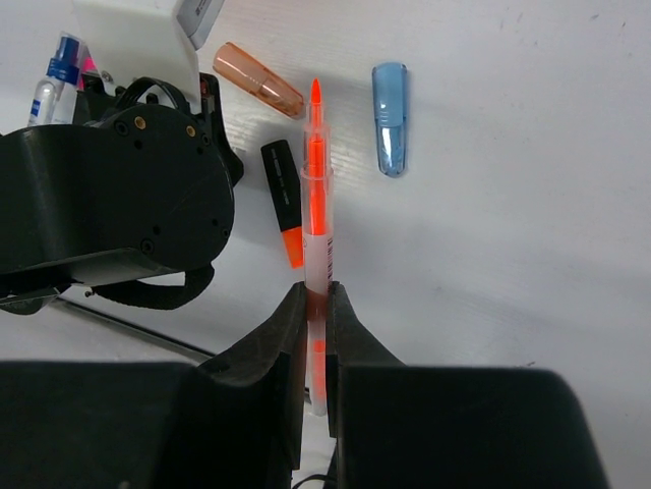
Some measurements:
**Which is nearer to us in this shot, the blue cap near (389, 116) or the orange pen near (317, 195)?**
orange pen

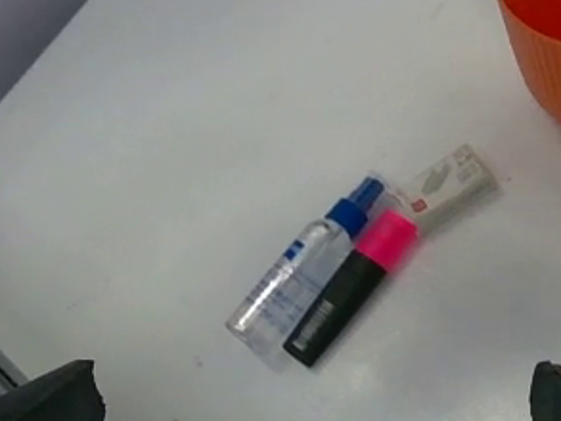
**Which is nearer to us in this shot, the spot at (106, 12) or the spot at (494, 280)?**
spot at (494, 280)

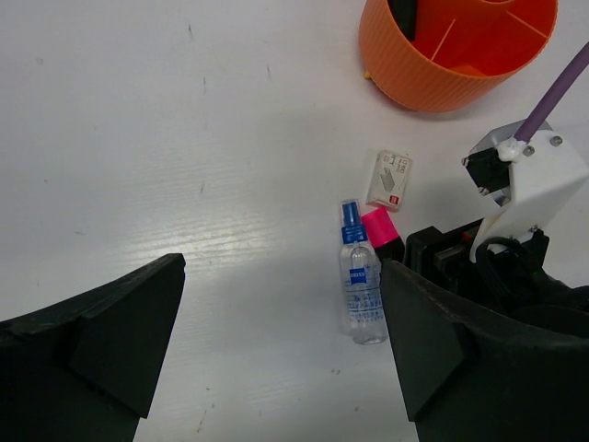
**Which is nearer to us in this shot, the spot at (573, 109) or the bottle near (361, 276)?**
bottle near (361, 276)

